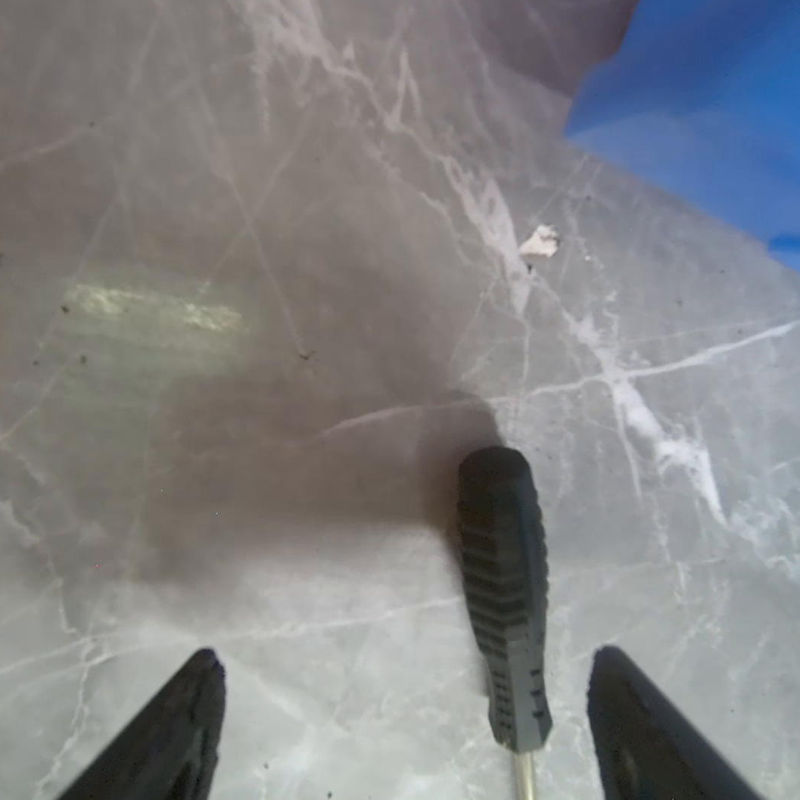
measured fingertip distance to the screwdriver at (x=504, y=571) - 2.9 cm
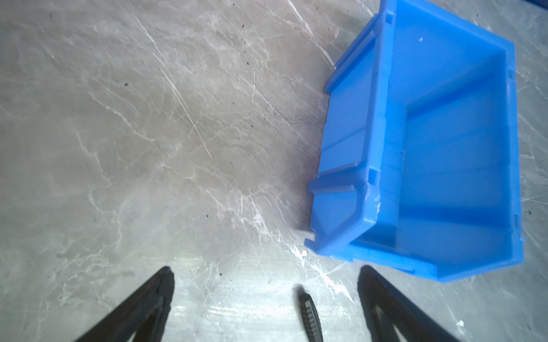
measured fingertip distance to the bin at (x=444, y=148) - 25.8 cm
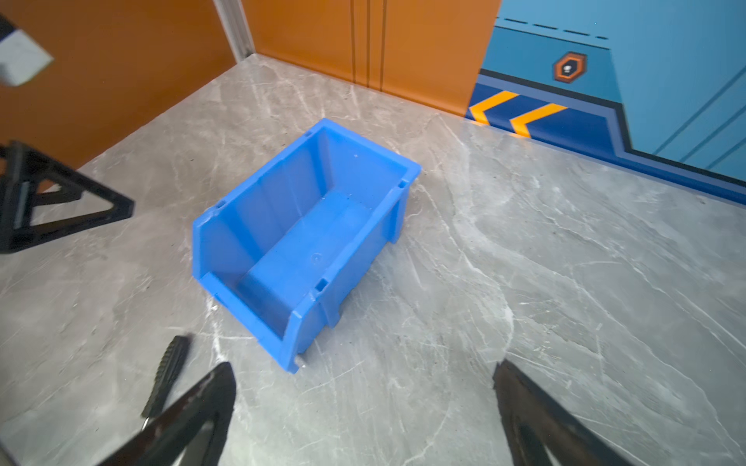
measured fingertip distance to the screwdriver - 29.7 cm
